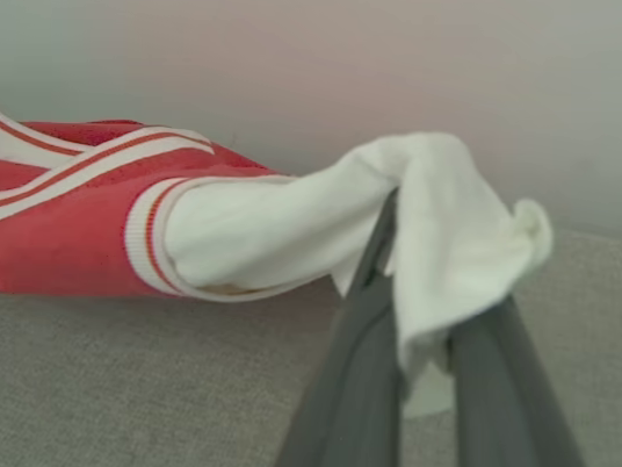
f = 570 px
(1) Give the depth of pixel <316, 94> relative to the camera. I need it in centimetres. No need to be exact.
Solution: About 43 cm.
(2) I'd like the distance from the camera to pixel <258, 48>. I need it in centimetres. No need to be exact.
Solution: About 42 cm.
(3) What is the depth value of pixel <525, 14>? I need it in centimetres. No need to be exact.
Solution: About 32 cm.
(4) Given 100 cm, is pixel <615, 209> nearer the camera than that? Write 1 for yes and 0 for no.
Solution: 1
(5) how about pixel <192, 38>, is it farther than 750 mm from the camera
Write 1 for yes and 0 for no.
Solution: 0
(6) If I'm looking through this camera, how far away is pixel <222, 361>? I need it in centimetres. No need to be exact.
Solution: About 26 cm.
